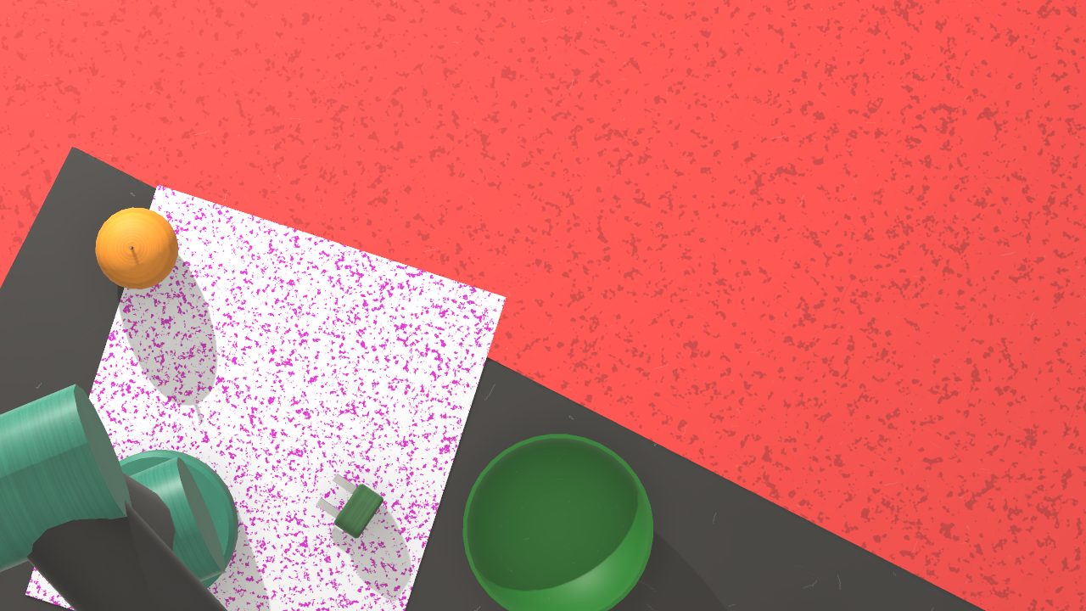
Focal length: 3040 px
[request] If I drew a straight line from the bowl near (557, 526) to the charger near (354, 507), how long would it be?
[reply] About 0.15 metres, straight-line.
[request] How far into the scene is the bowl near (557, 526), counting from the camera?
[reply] Estimated at 2.30 metres.
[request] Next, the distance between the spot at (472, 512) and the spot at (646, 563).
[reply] Roughly 0.13 metres in a straight line.
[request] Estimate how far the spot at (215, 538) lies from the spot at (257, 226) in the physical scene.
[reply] About 0.25 metres.
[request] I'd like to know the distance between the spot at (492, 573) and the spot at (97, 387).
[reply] Approximately 0.33 metres.
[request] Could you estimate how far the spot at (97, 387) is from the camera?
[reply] I'd say 2.30 metres.
